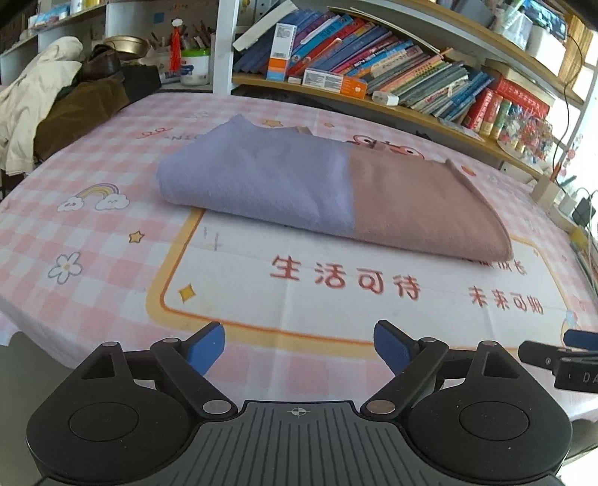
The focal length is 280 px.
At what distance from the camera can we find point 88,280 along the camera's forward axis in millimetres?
184

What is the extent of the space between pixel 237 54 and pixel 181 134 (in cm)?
36.0

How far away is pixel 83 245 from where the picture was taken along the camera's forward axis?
0.675 feet

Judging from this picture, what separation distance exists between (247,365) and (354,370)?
0.072 metres

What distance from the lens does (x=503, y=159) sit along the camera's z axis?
565 millimetres

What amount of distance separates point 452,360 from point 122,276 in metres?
0.229

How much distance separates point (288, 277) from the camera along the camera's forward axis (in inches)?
8.80

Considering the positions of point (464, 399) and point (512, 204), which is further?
point (512, 204)

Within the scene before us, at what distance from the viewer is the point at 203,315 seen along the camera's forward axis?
0.615 ft

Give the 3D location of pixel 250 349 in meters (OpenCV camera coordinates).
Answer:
(-0.033, 0.061, 0.177)

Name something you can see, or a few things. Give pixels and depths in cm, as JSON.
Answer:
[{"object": "bookshelf", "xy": [392, 64], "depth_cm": 53.3}, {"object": "folded fuzzy garment", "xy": [329, 191], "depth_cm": 27.1}, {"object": "pink checked tablecloth", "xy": [93, 239], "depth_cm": 21.3}]

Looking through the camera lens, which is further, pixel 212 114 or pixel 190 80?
pixel 190 80

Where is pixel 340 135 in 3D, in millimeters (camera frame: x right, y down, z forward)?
(72, -219, 462)

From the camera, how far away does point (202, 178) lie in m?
0.242

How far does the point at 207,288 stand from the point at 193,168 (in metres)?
0.123

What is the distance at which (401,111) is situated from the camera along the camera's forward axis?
0.559 meters

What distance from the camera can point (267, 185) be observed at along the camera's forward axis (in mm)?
256

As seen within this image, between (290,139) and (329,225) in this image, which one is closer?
(329,225)
